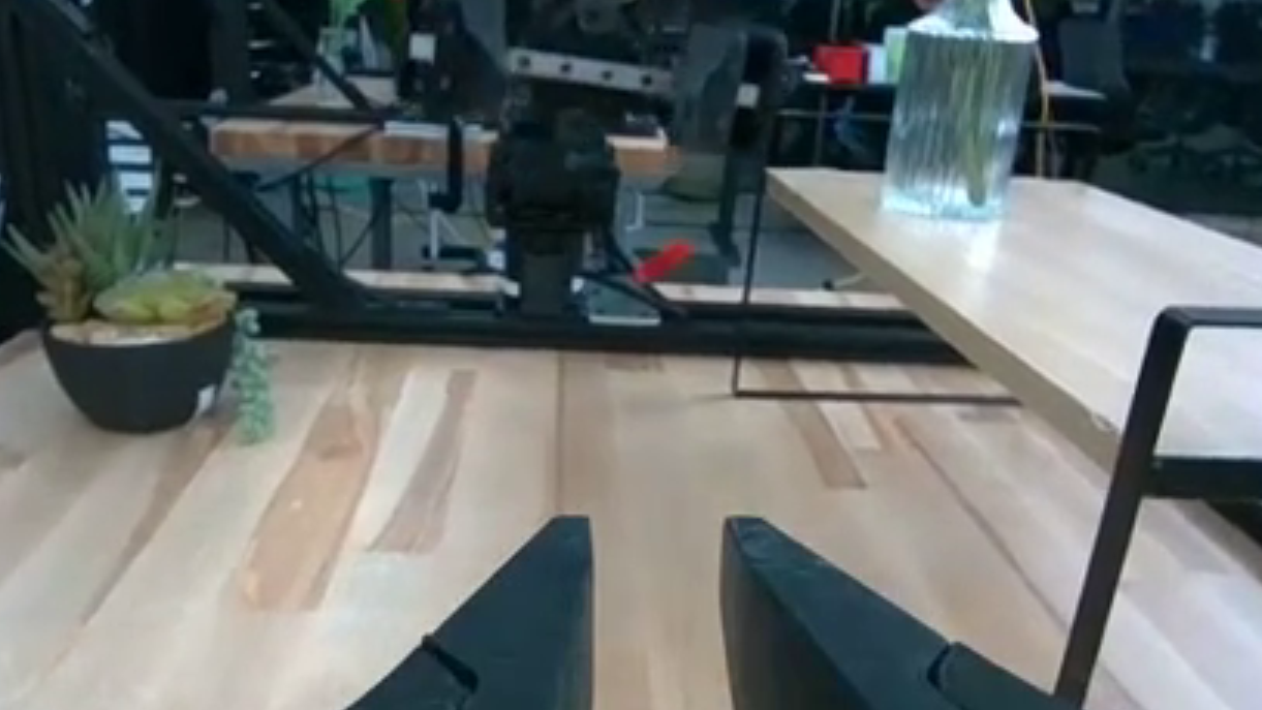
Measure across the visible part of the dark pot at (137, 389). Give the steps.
Physical size ≈ 8.3 cm
Opposite edges: (59, 383), (223, 374)
Size in the image = √((223 - 59)² + (383 - 374)²) = 164 px
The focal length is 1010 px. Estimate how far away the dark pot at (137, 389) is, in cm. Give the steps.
Distance = focal length · physical size / size in the image = 1010 · 8.3 / 164 = 51.1 cm
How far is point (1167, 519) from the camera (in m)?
0.518
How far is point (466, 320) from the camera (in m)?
0.700
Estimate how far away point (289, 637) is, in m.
0.387
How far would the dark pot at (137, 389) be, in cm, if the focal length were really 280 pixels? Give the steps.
Distance = focal length · physical size / size in the image = 280 · 8.3 / 164 = 14.2 cm
